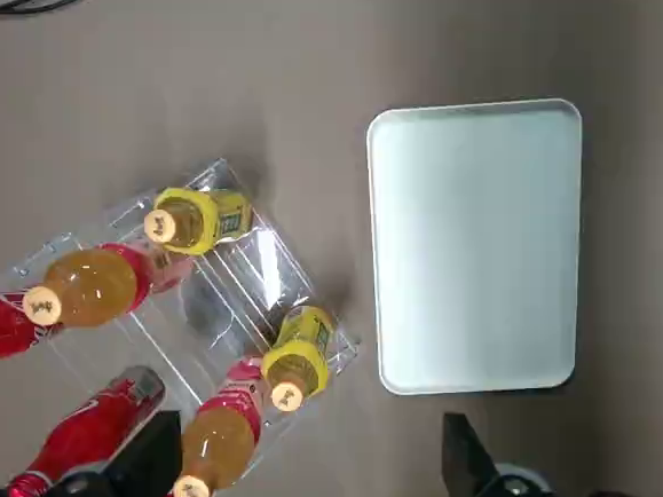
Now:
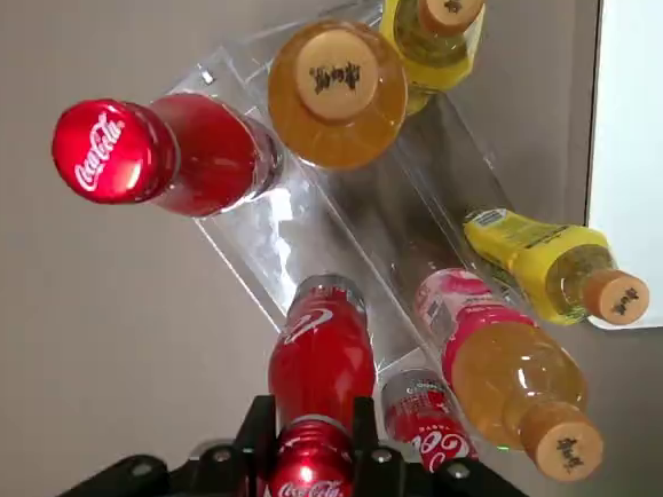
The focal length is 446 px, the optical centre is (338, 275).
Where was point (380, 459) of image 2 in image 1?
on the gripper
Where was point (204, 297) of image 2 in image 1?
[101, 365]
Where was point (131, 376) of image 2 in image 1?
[50, 423]
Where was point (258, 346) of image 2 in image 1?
hidden
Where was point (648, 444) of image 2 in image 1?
hidden
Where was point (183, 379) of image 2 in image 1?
hidden
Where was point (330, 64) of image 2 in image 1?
[37, 301]
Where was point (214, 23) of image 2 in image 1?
[100, 176]
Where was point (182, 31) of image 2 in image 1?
[78, 181]
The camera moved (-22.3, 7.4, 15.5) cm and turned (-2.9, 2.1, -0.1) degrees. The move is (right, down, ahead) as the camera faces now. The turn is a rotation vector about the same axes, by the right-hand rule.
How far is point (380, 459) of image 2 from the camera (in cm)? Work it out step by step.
Match in image 1: it moves with the camera, so can't triangulate
Depth by eye ≈ 10.6 cm
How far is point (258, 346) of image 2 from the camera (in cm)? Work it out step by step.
Match in image 1: hidden, so can't triangulate
Depth by eye ≈ 49.1 cm
